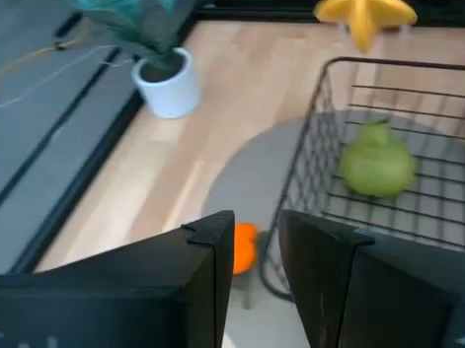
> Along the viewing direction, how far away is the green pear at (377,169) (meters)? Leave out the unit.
0.353
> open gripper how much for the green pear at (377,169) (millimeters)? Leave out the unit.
76
